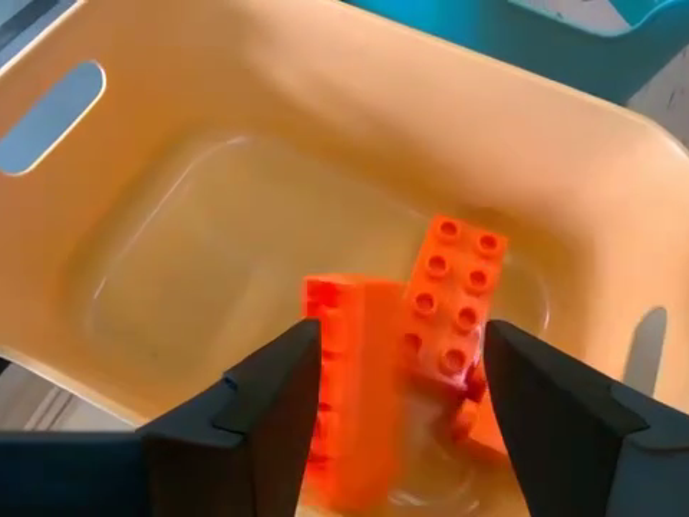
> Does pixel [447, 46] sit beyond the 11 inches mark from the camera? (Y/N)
N
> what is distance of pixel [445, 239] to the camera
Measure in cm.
I'd estimate 17.7 centimetres.
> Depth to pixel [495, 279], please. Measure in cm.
17.0 centimetres or so.
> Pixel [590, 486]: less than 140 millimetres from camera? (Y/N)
Y
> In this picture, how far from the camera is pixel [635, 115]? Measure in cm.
It's about 13.4 centimetres away.
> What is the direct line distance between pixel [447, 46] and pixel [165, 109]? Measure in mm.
Around 116 millimetres, point to point.
